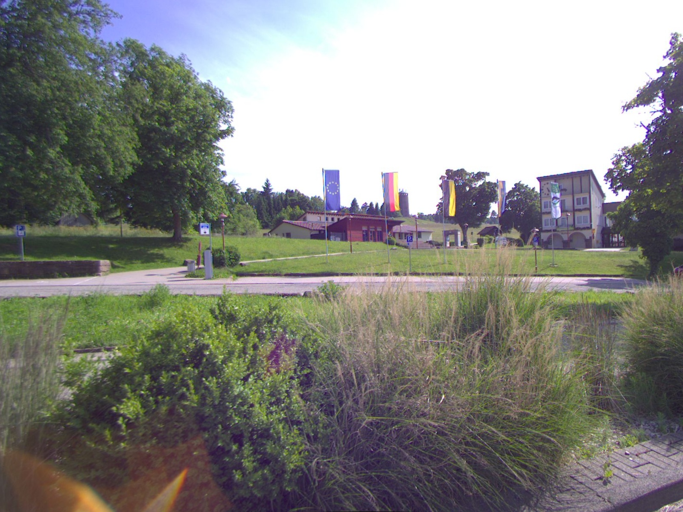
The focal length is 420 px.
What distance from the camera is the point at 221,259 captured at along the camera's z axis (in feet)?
92.7

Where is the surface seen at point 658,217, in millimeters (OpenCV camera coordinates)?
(23211, -2712, 29272)

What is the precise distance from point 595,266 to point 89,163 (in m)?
38.5

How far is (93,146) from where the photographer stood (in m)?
25.5

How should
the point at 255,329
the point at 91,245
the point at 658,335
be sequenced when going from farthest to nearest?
the point at 91,245 > the point at 255,329 > the point at 658,335

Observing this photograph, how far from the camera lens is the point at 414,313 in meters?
2.81

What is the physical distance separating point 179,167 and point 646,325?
33.0 m

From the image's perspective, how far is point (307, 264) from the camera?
1233 inches

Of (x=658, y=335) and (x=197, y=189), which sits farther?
(x=197, y=189)

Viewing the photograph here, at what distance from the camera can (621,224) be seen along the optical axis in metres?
31.6

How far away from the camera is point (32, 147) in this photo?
26.2m

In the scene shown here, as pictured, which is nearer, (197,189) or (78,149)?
(78,149)

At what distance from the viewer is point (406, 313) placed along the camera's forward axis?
3.09 meters

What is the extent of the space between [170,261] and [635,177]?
2913cm

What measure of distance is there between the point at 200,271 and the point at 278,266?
19.4 ft

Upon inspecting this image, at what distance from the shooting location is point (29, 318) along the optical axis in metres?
7.51

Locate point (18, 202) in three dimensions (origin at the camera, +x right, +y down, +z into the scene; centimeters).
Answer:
(-4232, -673, 5848)

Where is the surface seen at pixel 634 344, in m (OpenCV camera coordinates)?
(2.91, 0.84, 3.98)

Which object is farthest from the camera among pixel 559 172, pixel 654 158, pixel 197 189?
pixel 559 172

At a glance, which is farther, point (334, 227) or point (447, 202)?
point (334, 227)

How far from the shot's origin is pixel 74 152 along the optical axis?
25.7 m

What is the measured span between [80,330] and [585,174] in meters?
76.4

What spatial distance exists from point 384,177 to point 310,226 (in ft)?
143
